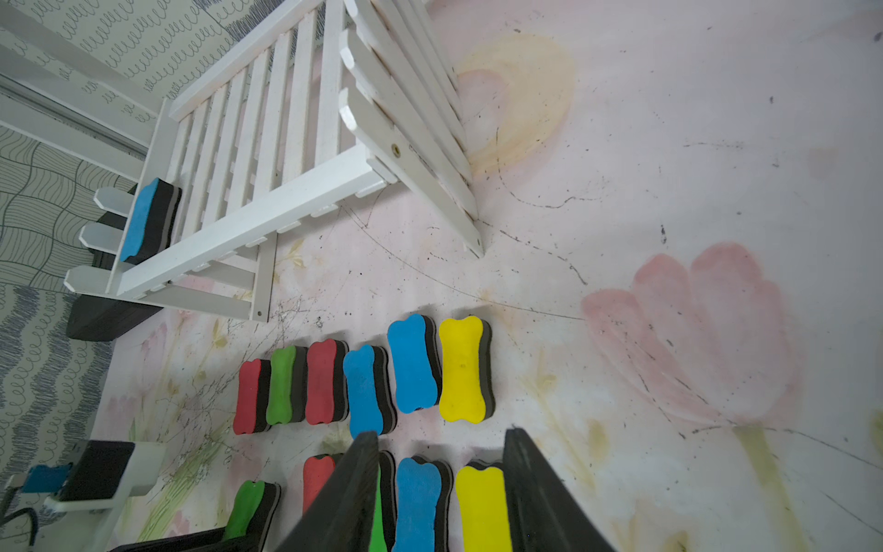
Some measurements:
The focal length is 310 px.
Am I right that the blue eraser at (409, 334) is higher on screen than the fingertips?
Yes.

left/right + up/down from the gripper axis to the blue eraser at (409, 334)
Move 25 mm to the left and 76 mm down.

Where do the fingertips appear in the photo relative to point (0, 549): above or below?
In the photo, the fingertips are above point (0, 549).

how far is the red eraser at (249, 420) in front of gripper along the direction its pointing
Around 161 mm to go.

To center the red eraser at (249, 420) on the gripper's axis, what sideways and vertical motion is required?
To center the red eraser at (249, 420) on the tool axis, the gripper moves 199 mm to the left and 191 mm down.

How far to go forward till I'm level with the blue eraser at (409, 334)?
Around 150 mm to go.

